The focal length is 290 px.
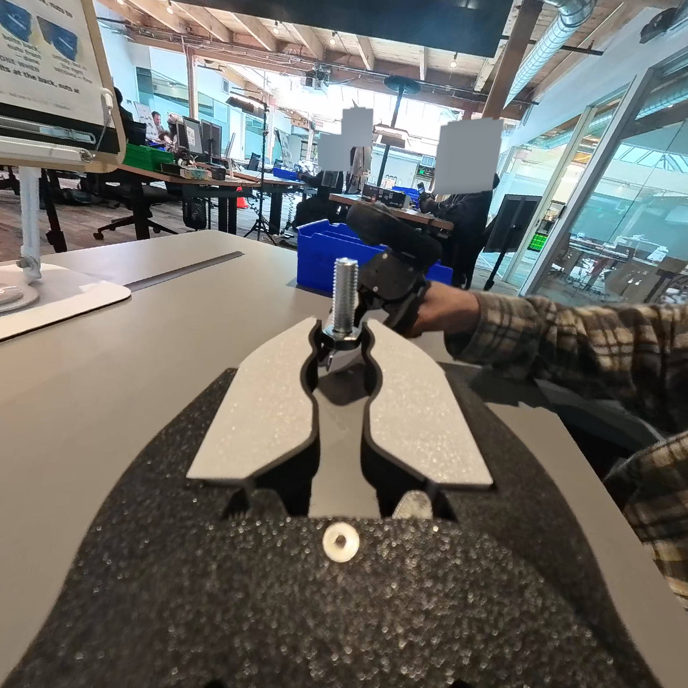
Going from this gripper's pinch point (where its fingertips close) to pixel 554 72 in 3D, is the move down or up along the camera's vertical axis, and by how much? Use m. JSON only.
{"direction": "up", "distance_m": 4.549}

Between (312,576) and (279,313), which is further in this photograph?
(279,313)

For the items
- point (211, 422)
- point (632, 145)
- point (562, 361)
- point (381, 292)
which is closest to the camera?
point (211, 422)

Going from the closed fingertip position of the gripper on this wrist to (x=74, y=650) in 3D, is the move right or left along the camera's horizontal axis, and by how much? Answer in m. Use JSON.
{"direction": "left", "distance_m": 0.036}

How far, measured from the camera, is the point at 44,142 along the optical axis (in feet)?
0.943

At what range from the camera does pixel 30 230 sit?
1.123 feet

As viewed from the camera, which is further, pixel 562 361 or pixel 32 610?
pixel 562 361

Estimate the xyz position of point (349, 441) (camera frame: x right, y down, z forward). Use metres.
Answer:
(0.005, 0.084, 0.250)

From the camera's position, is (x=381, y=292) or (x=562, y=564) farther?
(x=381, y=292)

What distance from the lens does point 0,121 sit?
25.5 cm

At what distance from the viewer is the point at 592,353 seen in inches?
13.33

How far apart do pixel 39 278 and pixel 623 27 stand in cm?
588.4

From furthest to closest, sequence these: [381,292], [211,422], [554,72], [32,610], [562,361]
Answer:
[554,72], [562,361], [381,292], [32,610], [211,422]

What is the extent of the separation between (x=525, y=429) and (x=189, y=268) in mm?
566

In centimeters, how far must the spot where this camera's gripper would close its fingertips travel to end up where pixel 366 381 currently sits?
4.3

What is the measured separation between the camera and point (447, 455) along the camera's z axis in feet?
0.226

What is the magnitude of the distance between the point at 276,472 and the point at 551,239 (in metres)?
4.653

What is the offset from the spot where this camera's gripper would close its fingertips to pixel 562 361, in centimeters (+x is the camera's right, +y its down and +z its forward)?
(26.6, 3.0, 20.7)

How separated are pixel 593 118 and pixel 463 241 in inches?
149.75

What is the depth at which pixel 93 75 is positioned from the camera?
319 millimetres

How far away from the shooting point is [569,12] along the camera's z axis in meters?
2.579

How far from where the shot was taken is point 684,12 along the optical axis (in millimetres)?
2439

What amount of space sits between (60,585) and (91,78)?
468 mm

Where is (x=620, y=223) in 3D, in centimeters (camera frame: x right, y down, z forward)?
(286.5, -125.3, 299.1)

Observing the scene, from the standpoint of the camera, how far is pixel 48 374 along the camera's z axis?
24.5 centimetres

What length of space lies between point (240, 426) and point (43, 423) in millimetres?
232

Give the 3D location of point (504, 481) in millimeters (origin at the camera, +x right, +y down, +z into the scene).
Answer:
(36, 30, 64)
